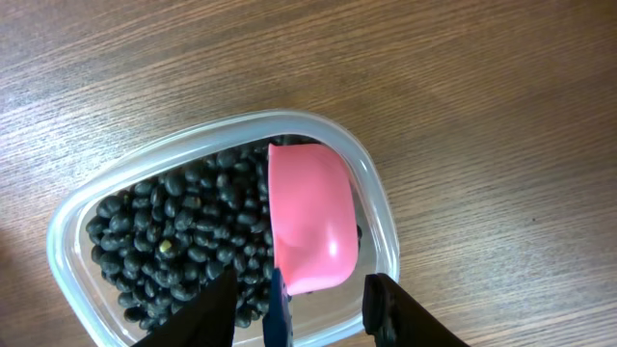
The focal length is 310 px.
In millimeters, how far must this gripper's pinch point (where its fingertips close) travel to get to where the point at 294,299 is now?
79

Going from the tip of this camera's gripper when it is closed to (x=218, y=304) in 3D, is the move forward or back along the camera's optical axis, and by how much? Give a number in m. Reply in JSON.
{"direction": "back", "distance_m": 0.020}

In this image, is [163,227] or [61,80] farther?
[61,80]

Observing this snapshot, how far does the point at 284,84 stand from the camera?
197mm

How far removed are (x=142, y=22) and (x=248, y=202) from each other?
0.423 ft

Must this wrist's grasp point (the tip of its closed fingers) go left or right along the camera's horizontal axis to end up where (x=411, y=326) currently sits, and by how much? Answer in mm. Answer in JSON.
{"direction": "right", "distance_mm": 22}

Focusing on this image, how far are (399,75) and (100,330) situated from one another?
0.718ft

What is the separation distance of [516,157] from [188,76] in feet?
0.72

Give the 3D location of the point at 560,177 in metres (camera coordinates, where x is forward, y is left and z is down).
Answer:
(0.210, -0.173, 0.003)

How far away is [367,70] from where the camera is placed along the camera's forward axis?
0.19 meters

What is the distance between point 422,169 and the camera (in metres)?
0.21

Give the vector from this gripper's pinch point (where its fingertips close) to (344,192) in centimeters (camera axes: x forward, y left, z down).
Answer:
(4.5, -1.8, -2.6)

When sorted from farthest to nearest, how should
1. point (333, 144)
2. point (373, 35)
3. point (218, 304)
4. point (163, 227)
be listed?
point (373, 35)
point (163, 227)
point (333, 144)
point (218, 304)

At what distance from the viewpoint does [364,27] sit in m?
0.19

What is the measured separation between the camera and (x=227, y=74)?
0.20 m

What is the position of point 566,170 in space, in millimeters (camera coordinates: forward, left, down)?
(209, -176, -2)

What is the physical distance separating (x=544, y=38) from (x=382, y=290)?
7.83 inches

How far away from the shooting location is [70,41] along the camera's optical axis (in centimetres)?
19.1

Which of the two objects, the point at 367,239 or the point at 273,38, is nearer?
the point at 367,239

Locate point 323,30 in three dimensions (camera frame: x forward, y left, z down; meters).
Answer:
(0.189, -0.011, -0.086)

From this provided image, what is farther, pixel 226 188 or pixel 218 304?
pixel 226 188

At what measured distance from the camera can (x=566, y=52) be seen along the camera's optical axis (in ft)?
0.62

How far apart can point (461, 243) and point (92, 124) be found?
26.6cm

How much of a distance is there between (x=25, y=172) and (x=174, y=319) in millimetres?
224

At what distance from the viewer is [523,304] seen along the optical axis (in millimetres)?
236

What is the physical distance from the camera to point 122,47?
19.2 cm

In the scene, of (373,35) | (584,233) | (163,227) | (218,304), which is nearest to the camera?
(218,304)
